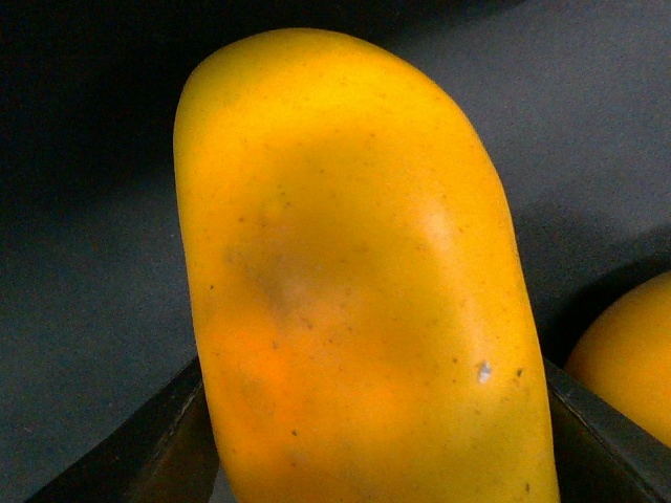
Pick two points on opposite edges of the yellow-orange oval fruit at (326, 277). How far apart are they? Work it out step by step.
True size ≈ 5.6 cm
Edge pixels: (191, 295), (516, 253)
Size in pixels = √((516 - 191)² + (295 - 253)²) = 328 px
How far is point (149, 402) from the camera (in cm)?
7.4
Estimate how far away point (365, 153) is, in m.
0.062
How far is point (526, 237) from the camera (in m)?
0.112
